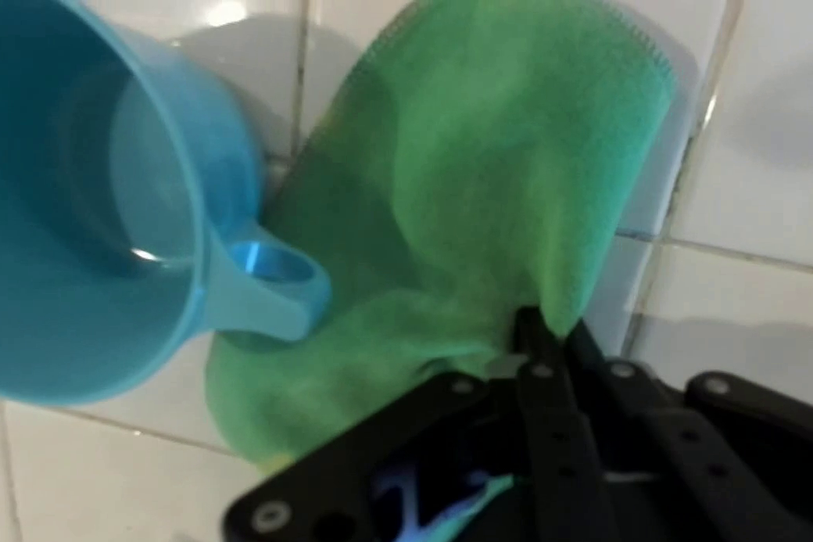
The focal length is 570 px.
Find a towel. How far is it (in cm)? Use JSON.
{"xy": [454, 194], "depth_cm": 16.6}
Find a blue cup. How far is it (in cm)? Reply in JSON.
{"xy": [113, 256], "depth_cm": 18.6}
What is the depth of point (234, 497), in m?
0.23
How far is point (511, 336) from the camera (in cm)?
16.7
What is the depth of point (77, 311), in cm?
16.4
